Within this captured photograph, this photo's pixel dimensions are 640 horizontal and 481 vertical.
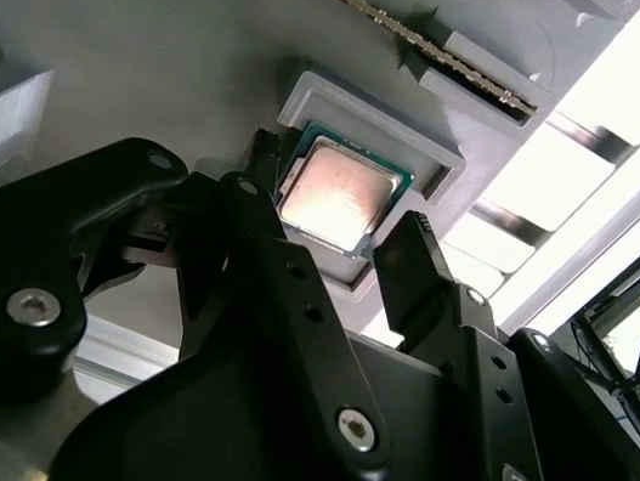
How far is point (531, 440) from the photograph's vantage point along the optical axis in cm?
8.1

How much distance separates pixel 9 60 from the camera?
0.143m

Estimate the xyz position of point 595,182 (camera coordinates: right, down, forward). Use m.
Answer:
(0.099, -0.021, 0.175)

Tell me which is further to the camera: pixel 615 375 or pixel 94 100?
pixel 615 375

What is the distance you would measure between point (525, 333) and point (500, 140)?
0.069m

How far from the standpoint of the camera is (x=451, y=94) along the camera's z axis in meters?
0.126

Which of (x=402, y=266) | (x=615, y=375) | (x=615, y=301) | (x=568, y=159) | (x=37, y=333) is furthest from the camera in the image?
(x=615, y=301)

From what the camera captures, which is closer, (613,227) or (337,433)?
(337,433)

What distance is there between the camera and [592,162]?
17.0 cm

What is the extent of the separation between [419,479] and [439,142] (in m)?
0.109

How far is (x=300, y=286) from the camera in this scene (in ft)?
0.283

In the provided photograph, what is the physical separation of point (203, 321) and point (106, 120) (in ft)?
0.292

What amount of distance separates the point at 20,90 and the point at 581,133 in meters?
0.180

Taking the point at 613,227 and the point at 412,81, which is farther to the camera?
the point at 613,227

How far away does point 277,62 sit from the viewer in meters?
0.144

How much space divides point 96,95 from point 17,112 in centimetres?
2.3

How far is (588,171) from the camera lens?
0.566 ft

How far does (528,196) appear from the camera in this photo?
0.583ft

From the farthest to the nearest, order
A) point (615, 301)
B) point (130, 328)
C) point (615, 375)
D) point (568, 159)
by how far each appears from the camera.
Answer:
point (615, 301), point (615, 375), point (130, 328), point (568, 159)

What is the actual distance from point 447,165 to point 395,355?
77 millimetres

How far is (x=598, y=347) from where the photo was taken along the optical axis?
3.531 ft

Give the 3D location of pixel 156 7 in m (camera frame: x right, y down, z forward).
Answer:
(-0.048, -0.068, 0.135)

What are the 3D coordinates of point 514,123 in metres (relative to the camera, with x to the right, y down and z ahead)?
(0.052, -0.032, 0.130)
